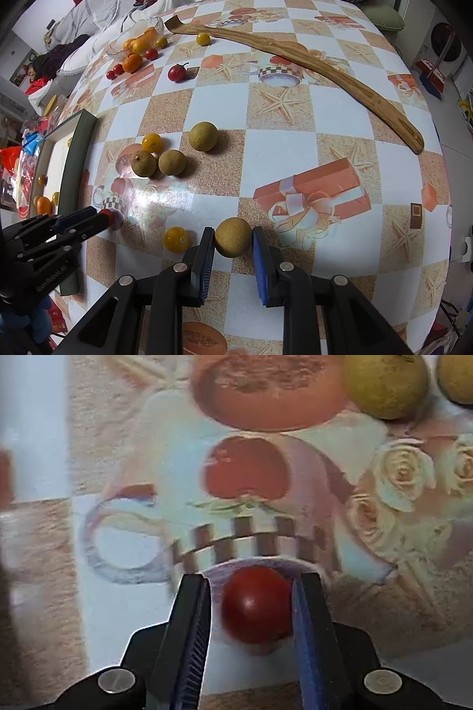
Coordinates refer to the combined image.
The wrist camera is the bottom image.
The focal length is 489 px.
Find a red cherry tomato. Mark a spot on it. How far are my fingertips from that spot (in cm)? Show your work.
Where the fingertips would meet: pixel (250, 589), depth ≈ 13.1 cm
Red cherry tomato: pixel (256, 604), depth ≈ 13.0 cm
Ahead = object depth - fingertip depth = 13.0 - 13.1 = -0.1 cm
Right of the fingertips ≈ 0.2 cm
Down from the fingertips ≈ 0.4 cm
Straight-line distance = sqrt(ahead^2 + right^2 + down^2) = sqrt((-0.1)^2 + 0.2^2 + 0.4^2) = 0.5 cm
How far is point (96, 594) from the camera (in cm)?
13.6
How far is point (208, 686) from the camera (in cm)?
13.2
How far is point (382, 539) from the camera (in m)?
0.148
